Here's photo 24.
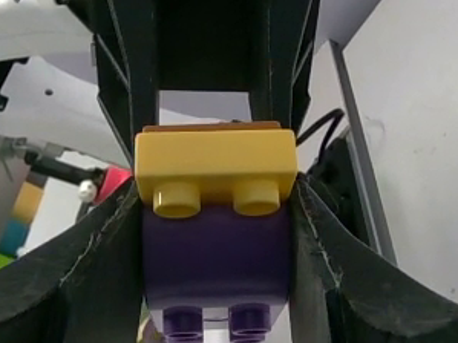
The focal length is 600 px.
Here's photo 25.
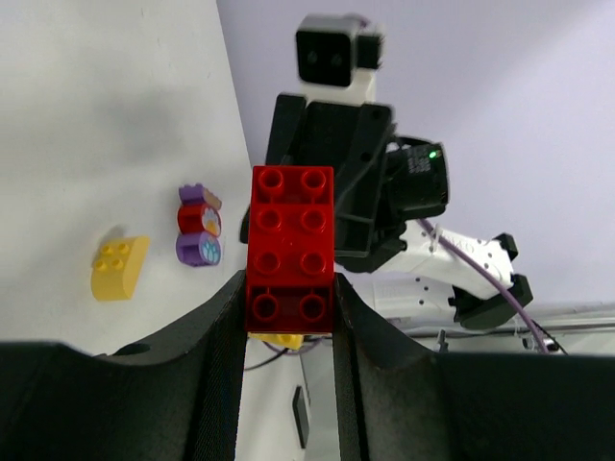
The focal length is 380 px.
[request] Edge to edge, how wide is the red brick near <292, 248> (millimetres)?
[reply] 30 mm.
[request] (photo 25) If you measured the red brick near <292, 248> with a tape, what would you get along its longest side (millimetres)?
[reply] 61 mm.
